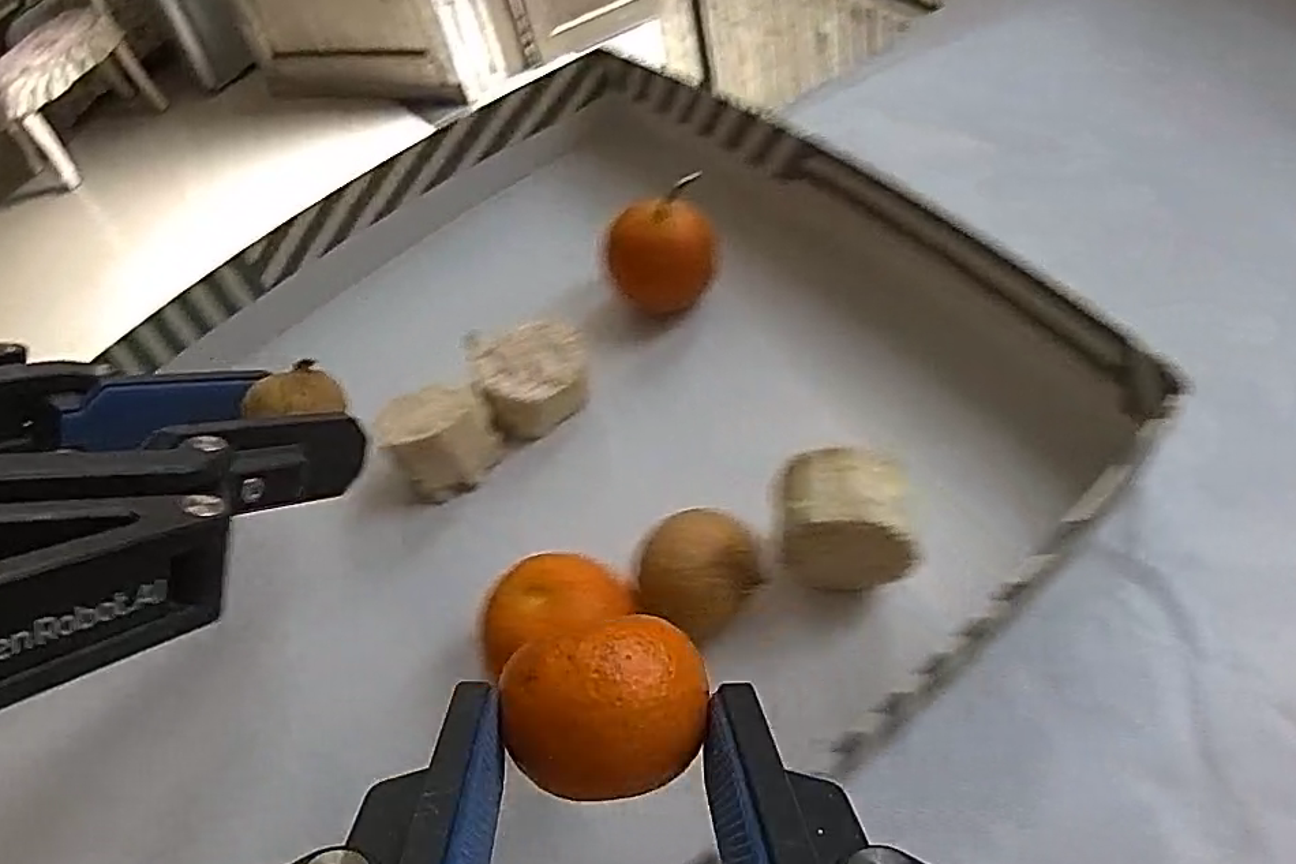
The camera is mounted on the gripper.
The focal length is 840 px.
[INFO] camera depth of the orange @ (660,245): 21.6 cm
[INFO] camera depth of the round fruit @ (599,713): 11.0 cm
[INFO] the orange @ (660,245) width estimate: 3.1 cm
